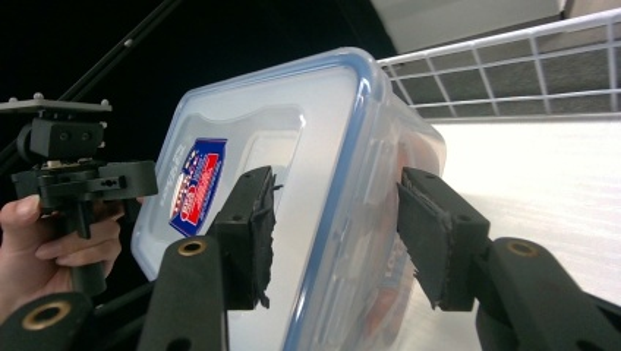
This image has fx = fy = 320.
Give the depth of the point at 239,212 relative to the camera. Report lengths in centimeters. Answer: 7.3cm
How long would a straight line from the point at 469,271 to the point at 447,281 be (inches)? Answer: 0.2in
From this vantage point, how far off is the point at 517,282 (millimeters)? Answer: 57mm
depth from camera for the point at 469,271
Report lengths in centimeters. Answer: 7.2cm
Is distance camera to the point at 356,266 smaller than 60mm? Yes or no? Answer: No
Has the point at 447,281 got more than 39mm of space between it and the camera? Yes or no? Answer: Yes
